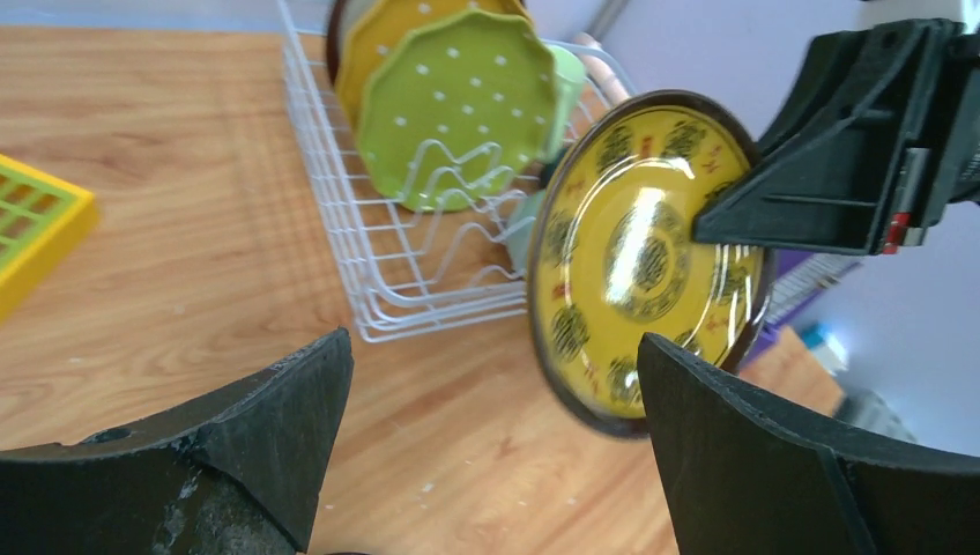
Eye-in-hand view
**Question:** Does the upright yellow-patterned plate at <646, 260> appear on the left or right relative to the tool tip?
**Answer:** Right for the upright yellow-patterned plate at <646, 260>.

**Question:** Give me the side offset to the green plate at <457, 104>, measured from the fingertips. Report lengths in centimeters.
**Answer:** Should be 3.7 cm left.

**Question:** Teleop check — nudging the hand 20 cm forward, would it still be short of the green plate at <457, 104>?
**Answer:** Yes

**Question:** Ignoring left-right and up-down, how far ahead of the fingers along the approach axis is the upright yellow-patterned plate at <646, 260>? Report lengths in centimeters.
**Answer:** 6.7 cm.

